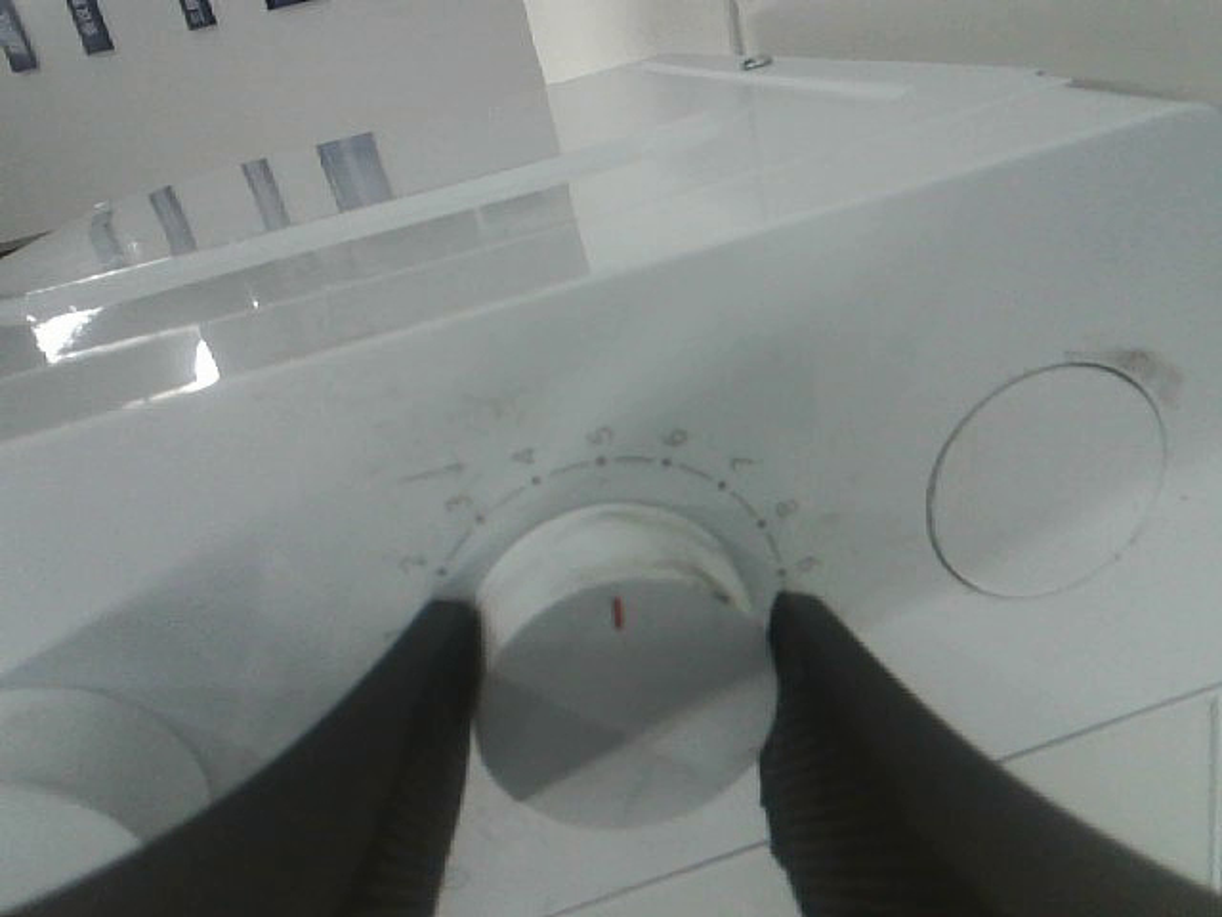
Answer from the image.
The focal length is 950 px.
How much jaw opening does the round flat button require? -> 3.6 centimeters
